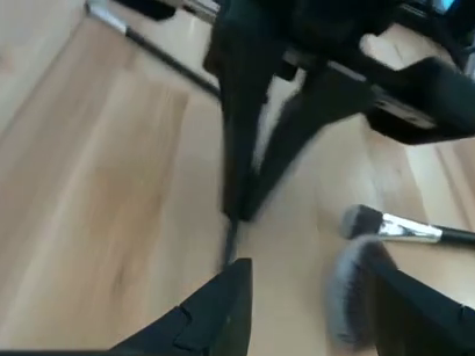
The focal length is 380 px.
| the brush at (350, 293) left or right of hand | right |
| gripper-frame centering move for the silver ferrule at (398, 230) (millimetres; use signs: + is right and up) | (67, -37) |
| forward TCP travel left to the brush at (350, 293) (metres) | 0.07 |
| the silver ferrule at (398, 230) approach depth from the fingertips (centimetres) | 12 |
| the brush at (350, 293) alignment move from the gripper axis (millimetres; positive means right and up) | (28, -51) |
